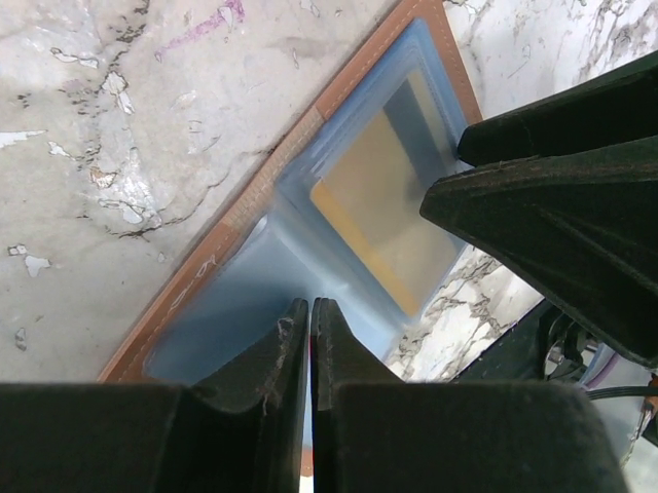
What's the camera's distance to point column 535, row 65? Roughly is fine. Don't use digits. eight inches
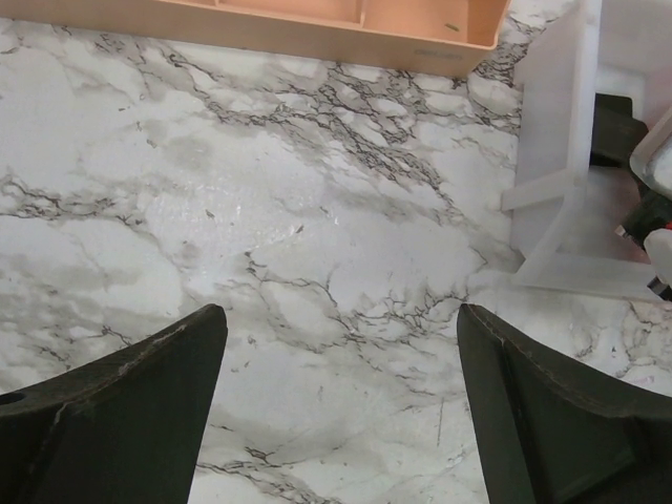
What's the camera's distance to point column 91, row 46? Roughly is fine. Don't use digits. eleven inches
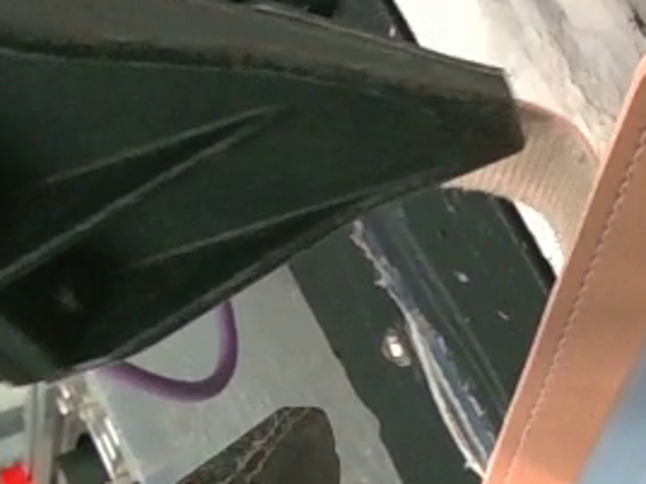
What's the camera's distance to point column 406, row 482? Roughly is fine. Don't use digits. fourteen inches
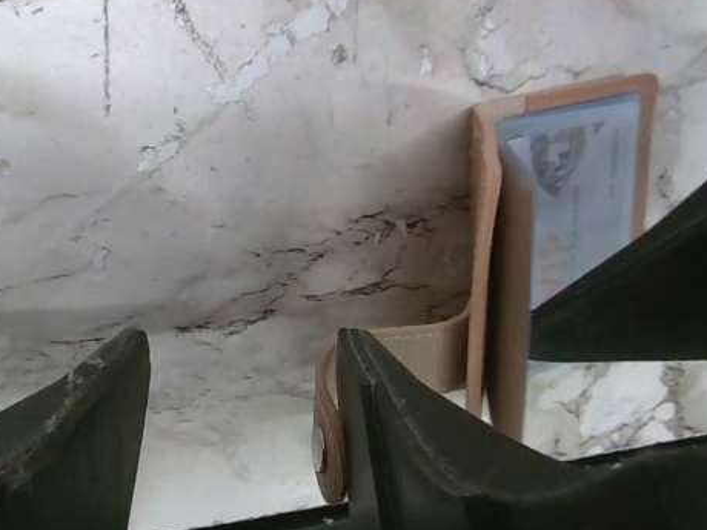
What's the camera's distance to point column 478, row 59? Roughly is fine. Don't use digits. eight inches
